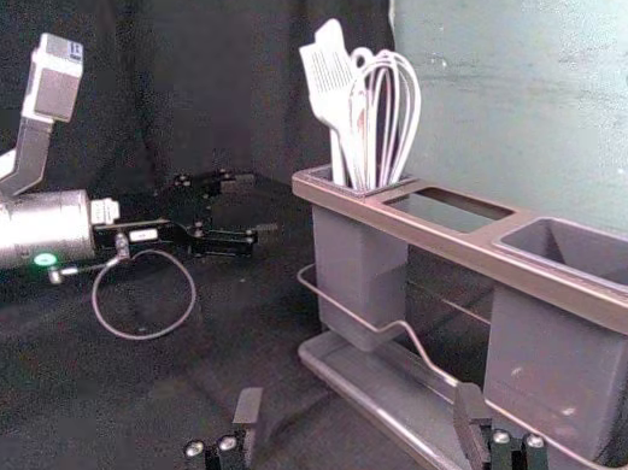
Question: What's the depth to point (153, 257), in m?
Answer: 0.569m

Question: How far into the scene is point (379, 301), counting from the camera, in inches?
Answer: 13.1in

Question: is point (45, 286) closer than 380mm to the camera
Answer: nope

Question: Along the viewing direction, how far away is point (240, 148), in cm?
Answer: 87.1cm

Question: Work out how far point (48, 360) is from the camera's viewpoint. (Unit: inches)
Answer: 16.7in

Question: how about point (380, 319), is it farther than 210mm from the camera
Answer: yep

